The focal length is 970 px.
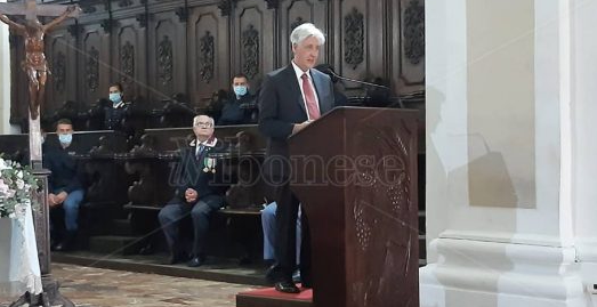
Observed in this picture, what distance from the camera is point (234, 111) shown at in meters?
9.42

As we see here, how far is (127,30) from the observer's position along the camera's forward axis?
11590mm

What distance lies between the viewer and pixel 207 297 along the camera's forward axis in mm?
6592

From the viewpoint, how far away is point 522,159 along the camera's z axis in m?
5.51

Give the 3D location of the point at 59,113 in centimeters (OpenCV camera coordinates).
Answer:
(-302, -51, 1220)

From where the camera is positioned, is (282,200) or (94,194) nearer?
(282,200)

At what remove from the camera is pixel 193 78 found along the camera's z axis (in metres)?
10.9

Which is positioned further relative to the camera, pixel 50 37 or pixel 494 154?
pixel 50 37

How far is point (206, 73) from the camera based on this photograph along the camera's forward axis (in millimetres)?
10685

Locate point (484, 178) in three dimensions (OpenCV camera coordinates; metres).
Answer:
(1.09, 0.15, 5.69)

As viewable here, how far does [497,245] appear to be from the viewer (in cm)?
556

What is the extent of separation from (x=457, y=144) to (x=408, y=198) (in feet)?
3.38

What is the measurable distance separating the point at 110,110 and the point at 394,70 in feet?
11.9

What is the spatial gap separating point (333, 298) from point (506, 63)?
1868 millimetres

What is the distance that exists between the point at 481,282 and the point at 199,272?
9.70 ft

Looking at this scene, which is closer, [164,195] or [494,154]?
[494,154]

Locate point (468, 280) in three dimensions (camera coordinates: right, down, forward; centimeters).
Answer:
(99, 74, 564)

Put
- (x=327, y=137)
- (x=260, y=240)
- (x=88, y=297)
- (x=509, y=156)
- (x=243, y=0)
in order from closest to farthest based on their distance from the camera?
(x=327, y=137), (x=509, y=156), (x=88, y=297), (x=260, y=240), (x=243, y=0)

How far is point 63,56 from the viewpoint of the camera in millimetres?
12455

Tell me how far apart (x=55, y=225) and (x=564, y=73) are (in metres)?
6.22

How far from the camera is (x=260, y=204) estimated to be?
8327mm

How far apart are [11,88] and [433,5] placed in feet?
28.2

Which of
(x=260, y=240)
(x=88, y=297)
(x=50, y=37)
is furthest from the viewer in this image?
(x=50, y=37)
